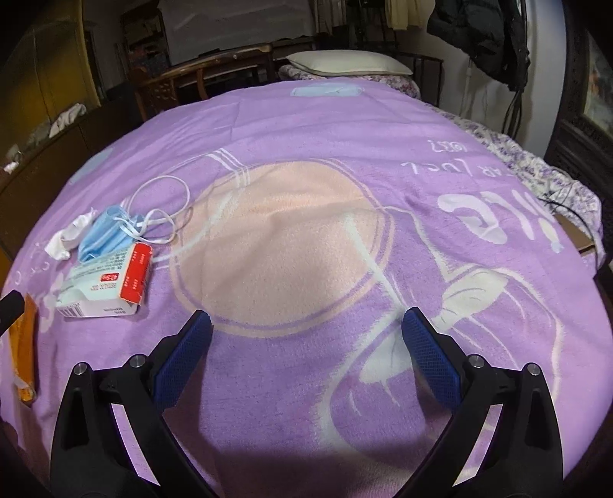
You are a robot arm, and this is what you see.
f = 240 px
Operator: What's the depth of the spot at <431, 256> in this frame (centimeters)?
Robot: Approximately 12.2 cm.
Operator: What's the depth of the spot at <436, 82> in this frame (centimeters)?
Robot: Approximately 119.9 cm.
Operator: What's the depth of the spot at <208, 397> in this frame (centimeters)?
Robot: Approximately 8.5 cm.
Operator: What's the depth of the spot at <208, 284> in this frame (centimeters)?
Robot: Approximately 12.6 cm.
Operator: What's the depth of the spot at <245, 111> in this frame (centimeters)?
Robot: Approximately 34.9 cm.
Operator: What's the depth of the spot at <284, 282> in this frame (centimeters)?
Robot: Approximately 12.3 cm.
